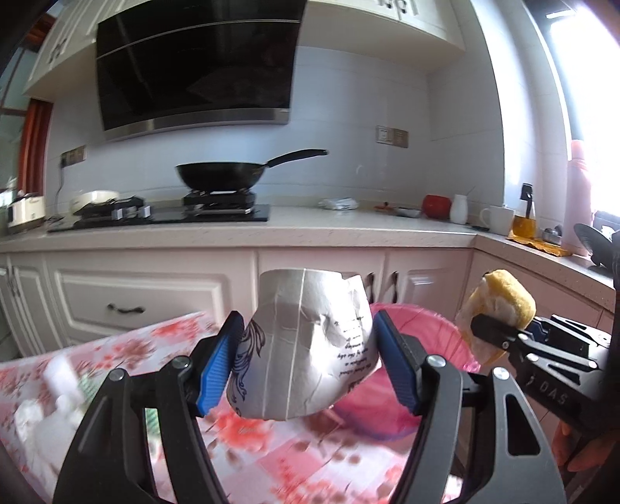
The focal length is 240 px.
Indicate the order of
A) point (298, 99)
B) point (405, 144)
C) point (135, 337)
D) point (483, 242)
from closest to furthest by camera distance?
point (135, 337) → point (483, 242) → point (298, 99) → point (405, 144)

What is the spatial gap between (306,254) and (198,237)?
0.228 metres

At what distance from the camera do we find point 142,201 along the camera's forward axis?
756mm

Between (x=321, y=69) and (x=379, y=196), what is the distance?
0.690 m

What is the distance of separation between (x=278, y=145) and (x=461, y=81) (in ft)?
3.028

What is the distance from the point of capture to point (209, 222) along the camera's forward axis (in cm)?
50.4

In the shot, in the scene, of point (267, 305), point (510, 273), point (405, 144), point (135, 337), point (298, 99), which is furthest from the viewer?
point (405, 144)

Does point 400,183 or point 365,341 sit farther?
point 400,183

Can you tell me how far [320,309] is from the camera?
9.0 cm

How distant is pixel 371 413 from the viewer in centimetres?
23.7

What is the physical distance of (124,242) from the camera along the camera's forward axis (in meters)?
0.418

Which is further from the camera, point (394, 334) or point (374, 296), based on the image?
point (374, 296)

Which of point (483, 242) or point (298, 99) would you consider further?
point (298, 99)

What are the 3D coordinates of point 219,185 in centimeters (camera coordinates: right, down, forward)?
(-26.5, -20.6, 65.6)

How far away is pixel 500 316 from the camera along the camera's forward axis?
0.127m

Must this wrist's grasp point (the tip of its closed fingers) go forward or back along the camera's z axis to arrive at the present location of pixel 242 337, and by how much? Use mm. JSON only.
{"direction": "back", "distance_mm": 30}

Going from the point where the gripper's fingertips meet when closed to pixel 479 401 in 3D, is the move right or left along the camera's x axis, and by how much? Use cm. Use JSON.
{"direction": "right", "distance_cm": 6.3}

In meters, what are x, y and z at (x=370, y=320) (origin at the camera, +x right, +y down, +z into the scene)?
(0.029, 0.031, 0.107)

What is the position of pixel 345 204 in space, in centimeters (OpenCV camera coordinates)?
(14.3, -19.9, 92.1)

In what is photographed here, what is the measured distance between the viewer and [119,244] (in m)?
0.417

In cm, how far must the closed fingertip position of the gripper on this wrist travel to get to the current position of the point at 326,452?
21.1

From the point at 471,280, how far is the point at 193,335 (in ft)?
2.411

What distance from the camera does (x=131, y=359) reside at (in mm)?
309

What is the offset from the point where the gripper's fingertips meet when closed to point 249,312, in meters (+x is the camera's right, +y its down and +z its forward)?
(-0.138, 0.099, 0.405)

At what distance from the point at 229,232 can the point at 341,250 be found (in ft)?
0.785

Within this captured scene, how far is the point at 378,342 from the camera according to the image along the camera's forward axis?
10.5cm

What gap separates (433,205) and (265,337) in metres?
0.962
